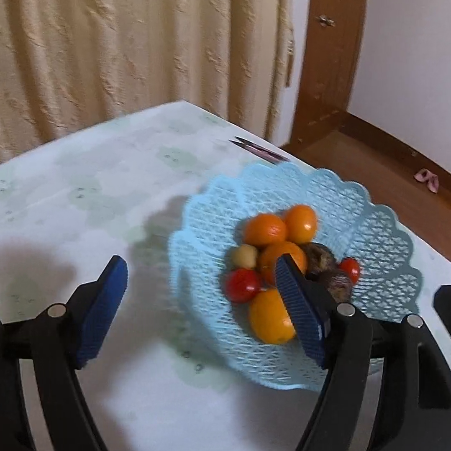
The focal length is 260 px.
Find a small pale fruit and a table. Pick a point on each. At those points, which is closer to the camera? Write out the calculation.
Small pale fruit: at (244, 256), depth ~ 21.2 cm
Table: at (37, 216), depth ~ 27.3 cm
Depths: 21.2 < 27.3
Closer to the camera: small pale fruit
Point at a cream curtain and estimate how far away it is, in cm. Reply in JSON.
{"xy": [78, 20], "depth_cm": 45.9}
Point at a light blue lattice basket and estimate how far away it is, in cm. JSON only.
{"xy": [380, 233], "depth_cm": 20.9}
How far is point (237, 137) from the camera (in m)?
0.42
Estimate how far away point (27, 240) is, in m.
0.25
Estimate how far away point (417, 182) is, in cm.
161.9
